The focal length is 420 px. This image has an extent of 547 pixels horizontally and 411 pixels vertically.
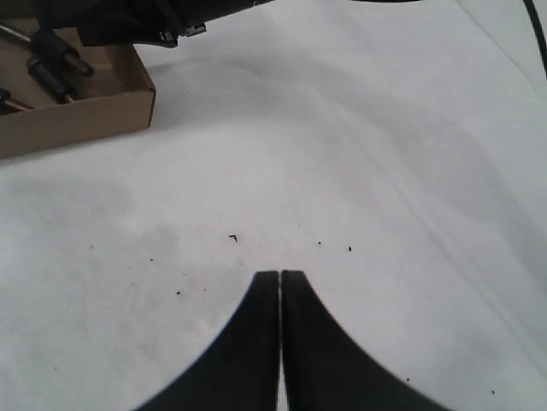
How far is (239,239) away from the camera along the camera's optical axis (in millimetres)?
354

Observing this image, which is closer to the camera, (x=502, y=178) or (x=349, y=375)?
(x=349, y=375)

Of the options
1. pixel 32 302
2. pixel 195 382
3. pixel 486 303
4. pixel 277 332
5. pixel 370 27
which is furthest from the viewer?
pixel 370 27

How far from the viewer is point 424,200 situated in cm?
45.6

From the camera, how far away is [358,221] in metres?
0.409

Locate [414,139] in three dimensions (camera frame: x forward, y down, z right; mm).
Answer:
(505, -57, 168)

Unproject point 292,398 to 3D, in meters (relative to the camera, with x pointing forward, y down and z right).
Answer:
(0.086, 0.043, 0.004)

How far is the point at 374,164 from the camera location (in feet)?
1.504

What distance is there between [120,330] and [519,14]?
70.7 cm

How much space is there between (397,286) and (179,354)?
20.3cm

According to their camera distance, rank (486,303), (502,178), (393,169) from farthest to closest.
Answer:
(502,178) → (393,169) → (486,303)

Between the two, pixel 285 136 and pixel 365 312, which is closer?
pixel 365 312

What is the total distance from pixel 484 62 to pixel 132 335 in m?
0.634

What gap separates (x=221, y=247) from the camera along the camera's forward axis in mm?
345

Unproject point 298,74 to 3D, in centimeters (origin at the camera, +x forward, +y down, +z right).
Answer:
(49.0, -13.0, 2.9)

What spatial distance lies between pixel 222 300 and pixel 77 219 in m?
0.124

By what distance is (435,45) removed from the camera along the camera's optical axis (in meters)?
0.635

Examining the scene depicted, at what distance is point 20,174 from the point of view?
0.317m

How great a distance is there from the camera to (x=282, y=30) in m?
0.523

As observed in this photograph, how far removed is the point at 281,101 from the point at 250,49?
0.257ft

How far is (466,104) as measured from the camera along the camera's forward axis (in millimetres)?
583

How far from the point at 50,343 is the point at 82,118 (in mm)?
159

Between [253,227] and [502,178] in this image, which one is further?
[502,178]
